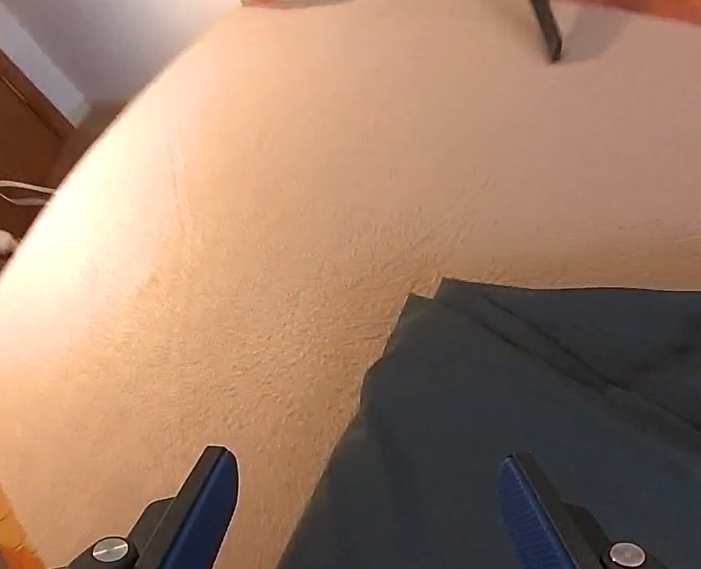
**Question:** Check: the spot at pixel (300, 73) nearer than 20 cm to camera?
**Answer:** no

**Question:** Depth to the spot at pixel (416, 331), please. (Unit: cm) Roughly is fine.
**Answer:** 19 cm

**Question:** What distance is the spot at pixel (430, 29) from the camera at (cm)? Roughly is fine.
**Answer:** 32 cm

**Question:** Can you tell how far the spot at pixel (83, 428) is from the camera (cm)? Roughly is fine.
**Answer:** 25 cm

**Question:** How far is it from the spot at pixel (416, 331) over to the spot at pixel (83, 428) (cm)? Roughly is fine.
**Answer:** 20 cm

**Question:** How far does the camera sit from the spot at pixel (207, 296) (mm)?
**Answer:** 262 mm

